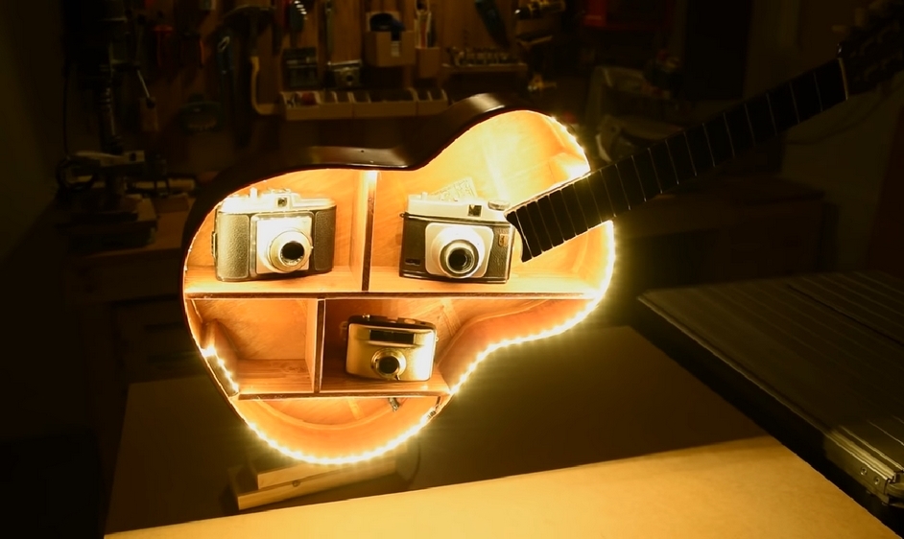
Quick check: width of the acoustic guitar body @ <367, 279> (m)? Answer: 0.31 m
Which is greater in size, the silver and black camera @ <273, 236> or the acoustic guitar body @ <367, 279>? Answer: The acoustic guitar body
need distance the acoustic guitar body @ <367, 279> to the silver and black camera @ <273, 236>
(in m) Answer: 0.11 m
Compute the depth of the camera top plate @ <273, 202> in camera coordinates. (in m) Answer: 1.27 m
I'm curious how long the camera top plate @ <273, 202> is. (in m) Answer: 0.12 m
